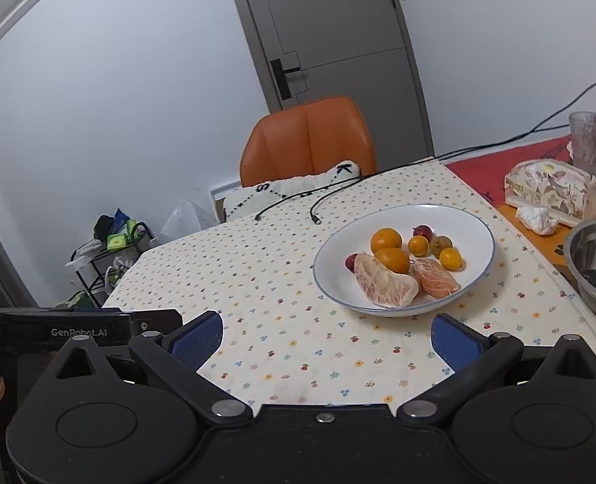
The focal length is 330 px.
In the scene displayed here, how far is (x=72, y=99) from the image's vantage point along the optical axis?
1.600 meters

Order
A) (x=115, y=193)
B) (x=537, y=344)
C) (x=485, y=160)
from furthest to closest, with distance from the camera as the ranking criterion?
1. (x=115, y=193)
2. (x=485, y=160)
3. (x=537, y=344)

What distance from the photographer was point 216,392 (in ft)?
0.207

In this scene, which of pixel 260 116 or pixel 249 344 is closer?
pixel 249 344

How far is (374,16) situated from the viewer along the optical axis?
1.484 m

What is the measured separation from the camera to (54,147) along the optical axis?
1.733 m

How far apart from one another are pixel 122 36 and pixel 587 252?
2215 mm

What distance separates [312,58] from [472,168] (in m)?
1.381

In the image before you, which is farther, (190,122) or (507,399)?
(190,122)

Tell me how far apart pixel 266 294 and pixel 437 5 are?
57.17 inches

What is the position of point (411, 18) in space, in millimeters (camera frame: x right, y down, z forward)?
(591, -1221, 1390)

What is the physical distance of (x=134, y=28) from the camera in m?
1.450

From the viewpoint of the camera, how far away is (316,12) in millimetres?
1476

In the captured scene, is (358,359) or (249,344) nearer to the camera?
(358,359)

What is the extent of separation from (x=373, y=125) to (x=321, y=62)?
476mm

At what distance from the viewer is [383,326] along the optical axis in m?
0.313

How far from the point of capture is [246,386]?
0.300 m

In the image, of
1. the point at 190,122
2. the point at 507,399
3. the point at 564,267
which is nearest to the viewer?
the point at 507,399

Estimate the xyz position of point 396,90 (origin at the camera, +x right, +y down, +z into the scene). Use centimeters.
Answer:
(56.0, -87.9, 168.8)

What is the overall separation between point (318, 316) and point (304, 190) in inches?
26.97

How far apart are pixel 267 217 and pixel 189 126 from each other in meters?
1.388

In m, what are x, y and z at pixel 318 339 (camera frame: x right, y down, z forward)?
(0.020, 0.101, 0.327)

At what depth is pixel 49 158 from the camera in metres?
1.760
